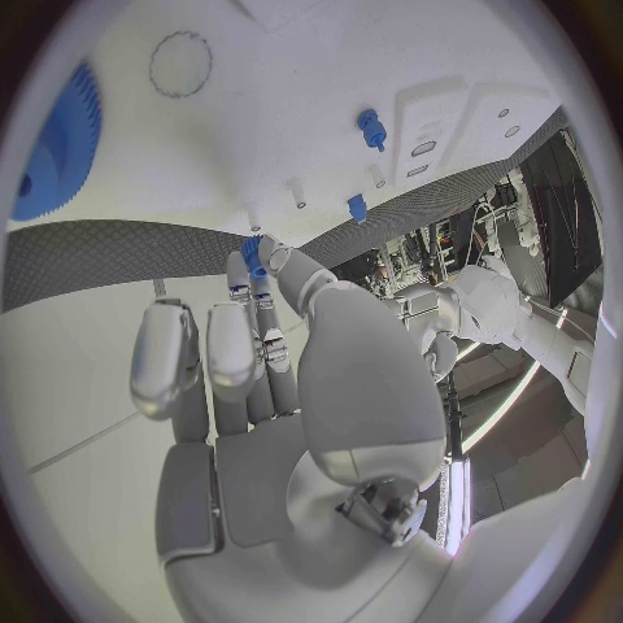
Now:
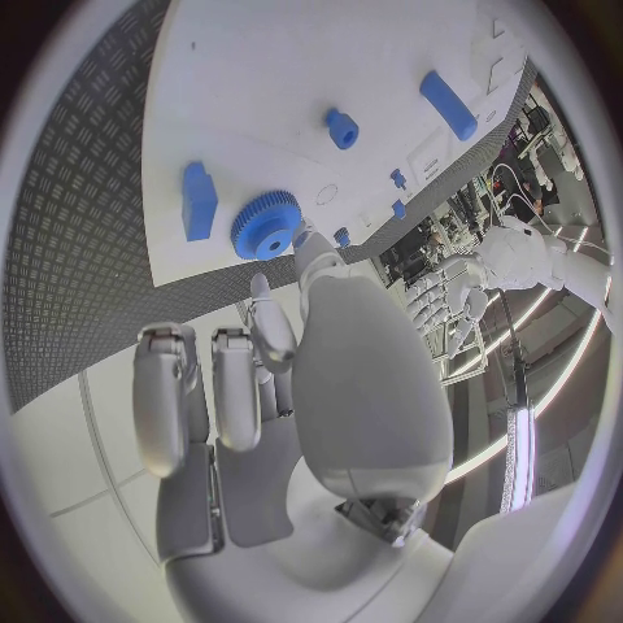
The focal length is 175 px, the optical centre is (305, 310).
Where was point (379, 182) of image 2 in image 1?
[335, 118]
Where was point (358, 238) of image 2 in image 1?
[290, 235]
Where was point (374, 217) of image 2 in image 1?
[317, 206]
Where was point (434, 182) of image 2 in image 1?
[408, 196]
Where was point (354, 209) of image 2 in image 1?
[277, 163]
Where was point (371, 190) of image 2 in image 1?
[316, 129]
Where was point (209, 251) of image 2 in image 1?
out of view
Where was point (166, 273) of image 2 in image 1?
out of view
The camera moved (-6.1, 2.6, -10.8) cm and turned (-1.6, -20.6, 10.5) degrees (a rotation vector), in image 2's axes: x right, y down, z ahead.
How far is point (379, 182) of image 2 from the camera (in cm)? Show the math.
In image 1: (335, 118)
Lens distortion: too large to triangulate
Estimated depth: about 17.4 cm
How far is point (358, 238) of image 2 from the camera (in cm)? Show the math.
In image 1: (290, 235)
Lens distortion: too large to triangulate
Estimated depth: about 33.0 cm
